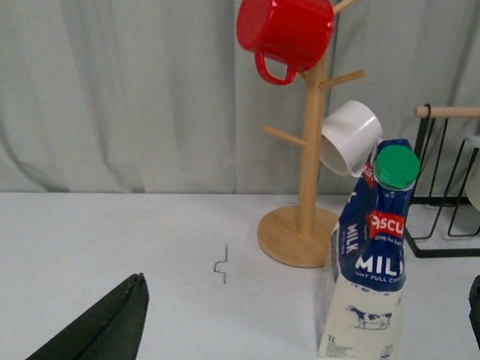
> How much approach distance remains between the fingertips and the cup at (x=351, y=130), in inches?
13.8 inches
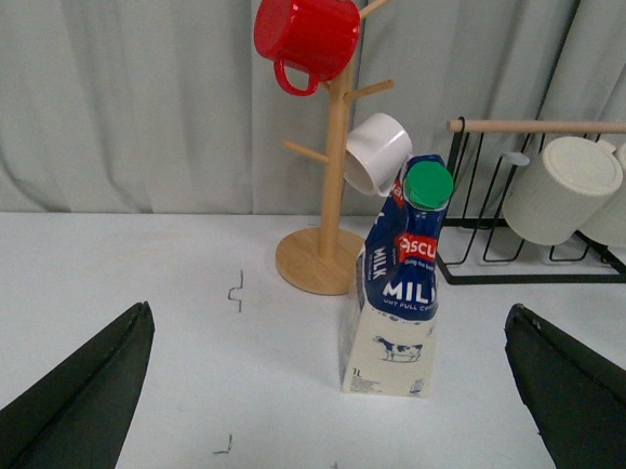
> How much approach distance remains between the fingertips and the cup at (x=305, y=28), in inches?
11.6 inches
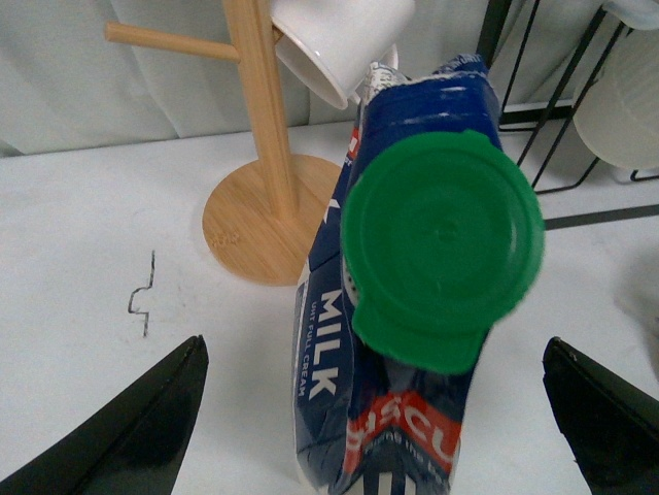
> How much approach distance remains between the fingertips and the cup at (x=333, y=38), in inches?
5.9 inches
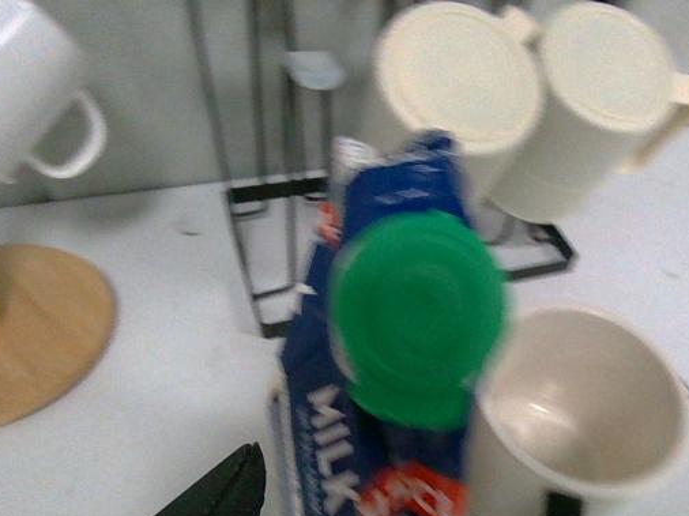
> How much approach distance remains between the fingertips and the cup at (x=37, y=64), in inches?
6.4 inches
